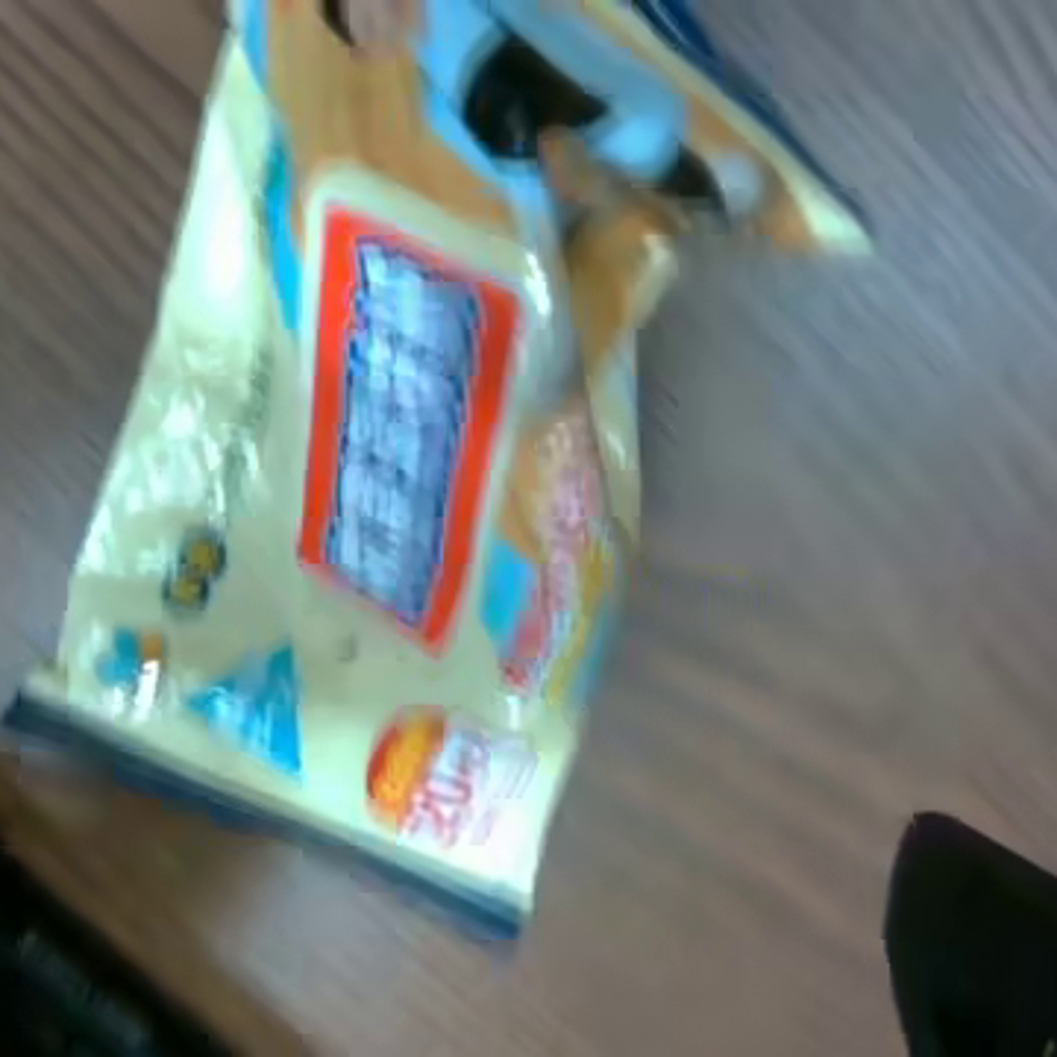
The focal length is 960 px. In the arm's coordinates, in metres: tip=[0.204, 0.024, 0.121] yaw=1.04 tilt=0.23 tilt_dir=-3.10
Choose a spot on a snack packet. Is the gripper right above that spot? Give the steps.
Snack packet: pixel (397, 474)
Spot straight below the gripper: (459, 576)
Error right in the image ≈ -0.014 m
Error up in the image ≈ 0.020 m
Image right, in the arm's axes = (cos(yaw), sin(yaw)) = (cos(1.04), sin(1.04)) = (0.506, 0.862)
Image up, in the arm's axes = (-sin(yaw), cos(yaw)) = (-0.862, 0.506)
Move = error right × image right + error up × image up = -0.014 × (0.506, 0.862) + 0.020 × (-0.862, 0.506) = (-0.024, -0.002) m
Target = tip + move = (0.204, 0.024) + (-0.024, -0.002) = (0.180, 0.022) m
Length of the move = √((-0.024)² + (-0.002)²) = 0.024 m
Lined up (within 0.02 m)? 0.024 ≥ 0.02, so no
